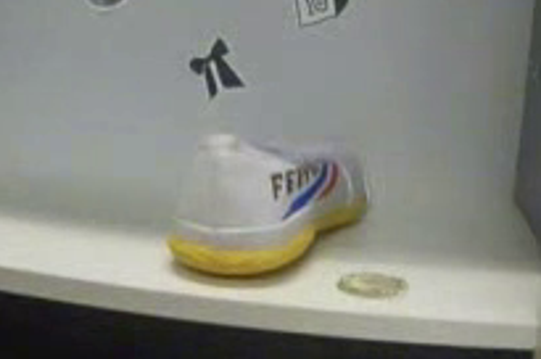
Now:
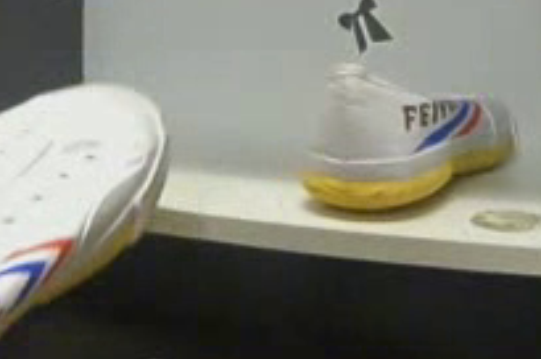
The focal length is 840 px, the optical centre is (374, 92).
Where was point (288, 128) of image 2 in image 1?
[143, 179]
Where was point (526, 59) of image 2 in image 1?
[376, 113]
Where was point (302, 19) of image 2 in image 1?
[152, 62]
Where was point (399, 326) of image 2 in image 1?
out of view
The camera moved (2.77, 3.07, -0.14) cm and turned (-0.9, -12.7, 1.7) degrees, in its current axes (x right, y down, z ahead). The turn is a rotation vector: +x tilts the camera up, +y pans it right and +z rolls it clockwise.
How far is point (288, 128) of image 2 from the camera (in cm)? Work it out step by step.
Same point in image 1: (143, 179)
Lens distortion: too large to triangulate
Estimated depth ≈ 66.4 cm
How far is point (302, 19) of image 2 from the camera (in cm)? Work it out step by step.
Same point in image 1: (152, 62)
Lens distortion: too large to triangulate
Estimated depth ≈ 64.8 cm
